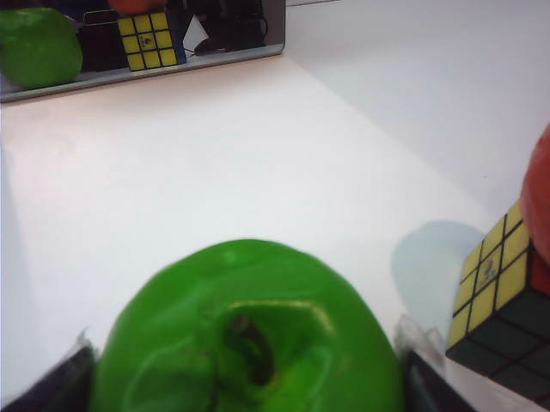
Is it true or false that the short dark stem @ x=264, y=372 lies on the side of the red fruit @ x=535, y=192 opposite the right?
True

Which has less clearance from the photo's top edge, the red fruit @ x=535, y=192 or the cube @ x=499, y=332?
The red fruit

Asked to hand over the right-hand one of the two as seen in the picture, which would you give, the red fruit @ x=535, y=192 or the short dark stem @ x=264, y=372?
The red fruit

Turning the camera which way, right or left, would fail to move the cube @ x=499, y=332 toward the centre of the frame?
Left

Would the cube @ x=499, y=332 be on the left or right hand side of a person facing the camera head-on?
Left

